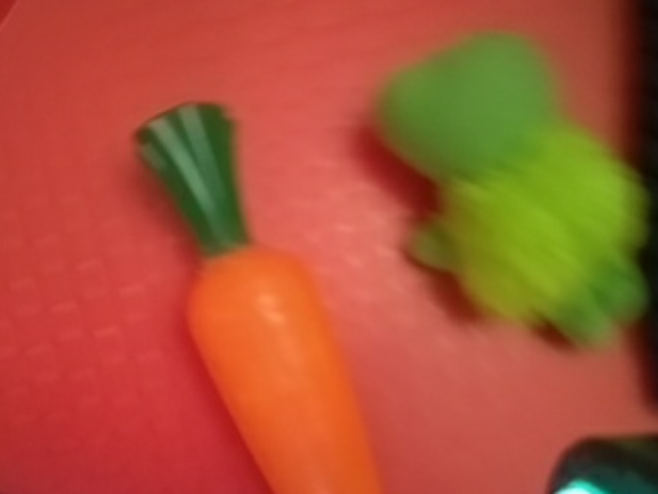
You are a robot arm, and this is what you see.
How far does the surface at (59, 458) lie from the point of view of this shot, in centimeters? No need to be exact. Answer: 15
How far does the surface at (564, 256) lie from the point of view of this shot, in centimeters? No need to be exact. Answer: 15
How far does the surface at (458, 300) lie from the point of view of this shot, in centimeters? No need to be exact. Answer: 17
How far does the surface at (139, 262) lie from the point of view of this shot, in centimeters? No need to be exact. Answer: 16
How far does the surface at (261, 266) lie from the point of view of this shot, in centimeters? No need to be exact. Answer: 15
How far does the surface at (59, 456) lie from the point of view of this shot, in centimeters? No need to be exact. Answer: 15
